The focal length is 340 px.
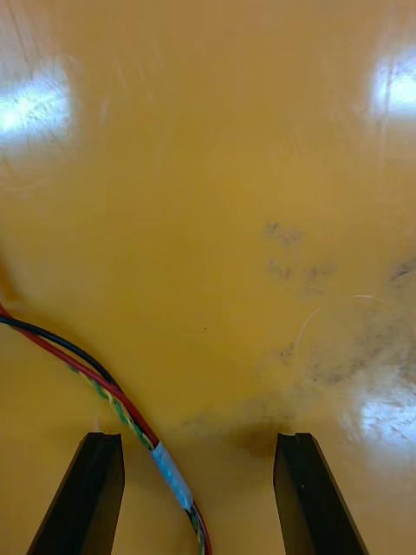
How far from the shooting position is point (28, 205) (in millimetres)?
88

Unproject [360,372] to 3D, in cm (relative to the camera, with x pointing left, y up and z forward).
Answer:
(-4.7, -2.8, 9.9)

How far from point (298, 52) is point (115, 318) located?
8.1 cm

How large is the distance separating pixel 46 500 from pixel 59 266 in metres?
0.08

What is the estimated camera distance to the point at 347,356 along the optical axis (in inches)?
3.86

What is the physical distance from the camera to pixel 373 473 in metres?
0.11

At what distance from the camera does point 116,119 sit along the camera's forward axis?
82 mm

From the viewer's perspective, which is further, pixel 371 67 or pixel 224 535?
pixel 224 535

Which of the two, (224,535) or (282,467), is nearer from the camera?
(282,467)

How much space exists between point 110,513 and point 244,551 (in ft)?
0.19

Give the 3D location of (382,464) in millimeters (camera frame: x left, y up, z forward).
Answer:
(-58, -60, 108)

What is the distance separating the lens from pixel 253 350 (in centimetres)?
9.8

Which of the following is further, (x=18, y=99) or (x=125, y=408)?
(x=125, y=408)

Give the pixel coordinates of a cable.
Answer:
[130, 417]

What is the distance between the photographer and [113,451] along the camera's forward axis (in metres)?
0.09

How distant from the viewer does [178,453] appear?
0.11 metres

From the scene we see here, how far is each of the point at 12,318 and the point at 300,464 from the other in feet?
0.29

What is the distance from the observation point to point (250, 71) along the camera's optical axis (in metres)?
0.08
